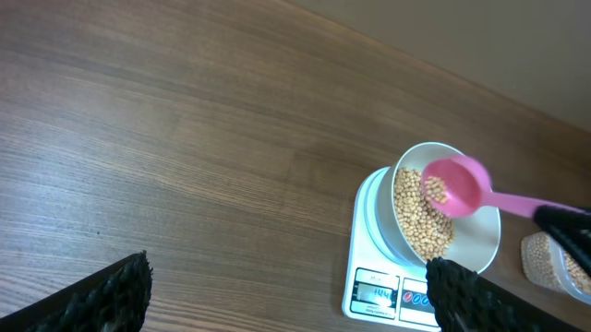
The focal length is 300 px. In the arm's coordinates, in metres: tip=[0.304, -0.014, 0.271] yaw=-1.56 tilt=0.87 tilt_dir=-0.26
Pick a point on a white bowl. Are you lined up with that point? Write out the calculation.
White bowl: pixel (473, 249)
Spot straight below the gripper: (221, 278)
Gap right in the image ≈ 0.310 m
Gap up in the image ≈ 0.038 m
Image right, in the arm's axes = (cos(yaw), sin(yaw)) = (cos(-1.56), sin(-1.56)) = (0.011, -1.000)
Image up, in the arm's axes = (-sin(yaw), cos(yaw)) = (1.000, 0.011)
Move = gap right × image right + gap up × image up = 0.310 × (0.011, -1.000) + 0.038 × (1.000, 0.011) = (0.041, -0.310) m
Goal = tip + move = (0.304, -0.014) + (0.041, -0.310) = (0.345, -0.324) m
Length of the move = √(0.041² + (-0.310)²) = 0.313 m
Lined up (within 0.02 m)? 0.313 ≥ 0.02, so no
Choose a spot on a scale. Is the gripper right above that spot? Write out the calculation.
Scale: pixel (384, 299)
Spot straight below the gripper: (221, 278)
Gap right in the image ≈ 0.209 m
Gap up in the image ≈ -0.023 m
Image right, in the arm's axes = (cos(yaw), sin(yaw)) = (cos(-1.56), sin(-1.56)) = (0.011, -1.000)
Image up, in the arm's axes = (-sin(yaw), cos(yaw)) = (1.000, 0.011)
Move = gap right × image right + gap up × image up = 0.209 × (0.011, -1.000) + (-0.023) × (1.000, 0.011) = (-0.021, -0.209) m
Goal = tip + move = (0.304, -0.014) + (-0.021, -0.209) = (0.283, -0.223) m
Length of the move = √((-0.021)² + (-0.209)²) = 0.210 m
Lined up (within 0.02 m)? 0.210 ≥ 0.02, so no
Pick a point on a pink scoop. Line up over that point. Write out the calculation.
Pink scoop: pixel (460, 171)
Spot straight below the gripper: (221, 278)
Gap right in the image ≈ 0.251 m
Gap up in the image ≈ 0.119 m
Image right, in the arm's axes = (cos(yaw), sin(yaw)) = (cos(-1.56), sin(-1.56)) = (0.011, -1.000)
Image up, in the arm's axes = (-sin(yaw), cos(yaw)) = (1.000, 0.011)
Move = gap right × image right + gap up × image up = 0.251 × (0.011, -1.000) + 0.119 × (1.000, 0.011) = (0.122, -0.250) m
Goal = tip + move = (0.304, -0.014) + (0.122, -0.250) = (0.426, -0.264) m
Length of the move = √(0.122² + (-0.250)²) = 0.278 m
Lined up before moving (within 0.02 m)? 0.278 ≥ 0.02, so no
